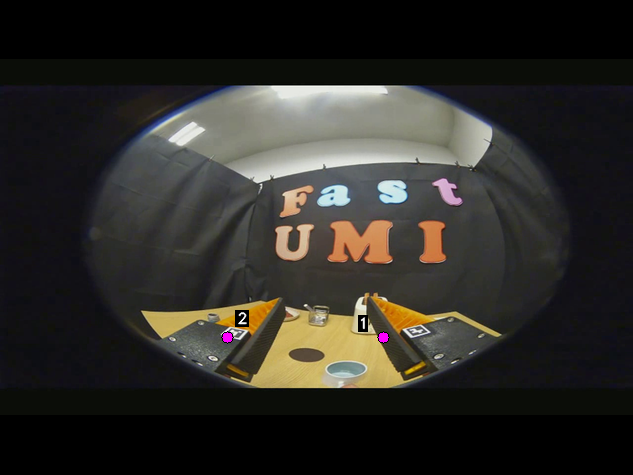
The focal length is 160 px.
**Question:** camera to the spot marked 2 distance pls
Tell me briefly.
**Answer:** 2.4 inches from the camera.

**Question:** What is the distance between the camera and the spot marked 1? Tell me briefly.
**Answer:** About 3.5 inches.

